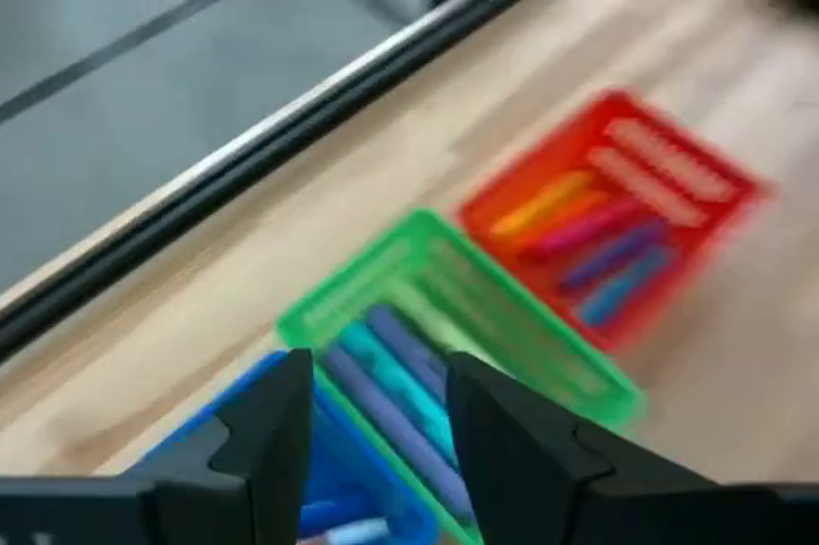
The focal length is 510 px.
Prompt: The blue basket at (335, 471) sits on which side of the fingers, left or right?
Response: left

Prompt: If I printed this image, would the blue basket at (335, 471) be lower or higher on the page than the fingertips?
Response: lower

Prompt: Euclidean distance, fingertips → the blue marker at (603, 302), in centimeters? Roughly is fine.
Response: 26

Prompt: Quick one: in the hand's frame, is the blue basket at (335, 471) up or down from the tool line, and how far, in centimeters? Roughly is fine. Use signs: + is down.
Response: 14

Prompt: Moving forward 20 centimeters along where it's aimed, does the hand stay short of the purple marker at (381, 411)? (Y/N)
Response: N

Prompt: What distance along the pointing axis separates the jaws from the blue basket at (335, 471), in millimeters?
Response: 136

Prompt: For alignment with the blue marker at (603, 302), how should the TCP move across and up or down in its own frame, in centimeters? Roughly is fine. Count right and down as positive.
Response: (15, 6)

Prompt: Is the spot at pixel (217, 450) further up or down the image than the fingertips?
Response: down

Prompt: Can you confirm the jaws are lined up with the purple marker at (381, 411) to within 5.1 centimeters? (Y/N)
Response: N

